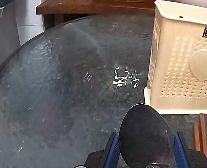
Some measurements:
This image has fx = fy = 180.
[request] Compared with the spot at [49, 101], is the spoon near [147, 142] farther from the camera?
1) Yes
2) No
[reply] 2)
[request] Compared with the spot at [62, 136], is the spot at [123, 62] farther from the camera?
1) Yes
2) No
[reply] 1)
[request] Compared with the spot at [11, 154], is the spot at [129, 51] farther from the camera?
1) No
2) Yes
[reply] 2)
[request] Compared with the spot at [49, 84], is the spot at [164, 148] farther from the camera?
1) Yes
2) No
[reply] 2)
[request] I'd like to know the distance between the spot at [129, 51] and the spoon near [147, 142].
1) 22 centimetres
2) 32 centimetres
[reply] 2)
